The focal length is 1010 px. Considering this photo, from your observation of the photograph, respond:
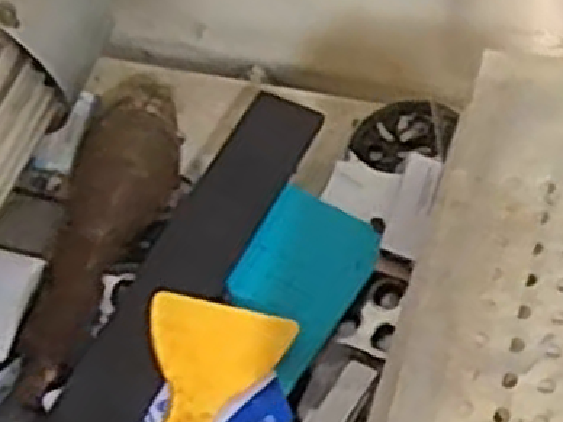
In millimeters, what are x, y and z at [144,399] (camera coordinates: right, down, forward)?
(-51, 73, 401)

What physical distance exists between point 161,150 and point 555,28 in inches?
7.52

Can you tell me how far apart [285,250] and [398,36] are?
0.154 meters

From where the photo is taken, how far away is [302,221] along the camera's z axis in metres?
0.432

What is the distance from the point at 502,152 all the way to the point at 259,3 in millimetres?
286

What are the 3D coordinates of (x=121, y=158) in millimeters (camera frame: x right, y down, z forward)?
(-66, -22, 450)

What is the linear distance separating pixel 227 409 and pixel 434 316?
140 mm

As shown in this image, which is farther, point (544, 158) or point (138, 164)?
point (138, 164)

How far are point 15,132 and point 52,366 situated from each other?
0.092 metres

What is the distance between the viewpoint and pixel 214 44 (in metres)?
0.596

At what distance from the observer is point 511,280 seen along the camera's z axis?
275 millimetres

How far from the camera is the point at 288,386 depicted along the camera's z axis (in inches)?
15.74

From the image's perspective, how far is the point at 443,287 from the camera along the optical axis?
0.916 ft

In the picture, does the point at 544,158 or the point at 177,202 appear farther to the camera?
the point at 177,202

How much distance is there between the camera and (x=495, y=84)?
30.5cm

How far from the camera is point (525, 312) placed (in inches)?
10.59

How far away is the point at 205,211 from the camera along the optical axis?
1.442 ft

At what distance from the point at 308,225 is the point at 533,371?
7.21 inches

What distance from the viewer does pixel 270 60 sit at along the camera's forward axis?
0.587 m

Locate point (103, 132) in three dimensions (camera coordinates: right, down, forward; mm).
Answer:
(-74, -33, 453)
